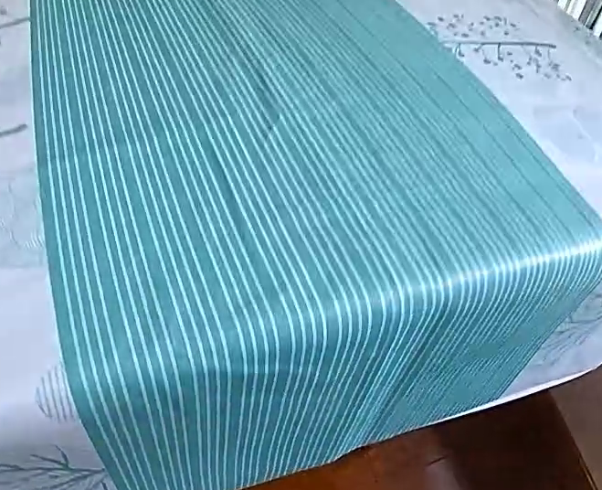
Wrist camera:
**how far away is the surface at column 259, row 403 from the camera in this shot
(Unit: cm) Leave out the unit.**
20.4

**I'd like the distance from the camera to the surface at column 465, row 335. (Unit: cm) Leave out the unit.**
22.9

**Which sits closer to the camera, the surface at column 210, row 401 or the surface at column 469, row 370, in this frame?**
surface at column 210, row 401

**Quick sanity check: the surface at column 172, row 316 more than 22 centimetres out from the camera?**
no

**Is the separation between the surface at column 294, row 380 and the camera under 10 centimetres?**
no

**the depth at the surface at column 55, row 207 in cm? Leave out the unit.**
20.1

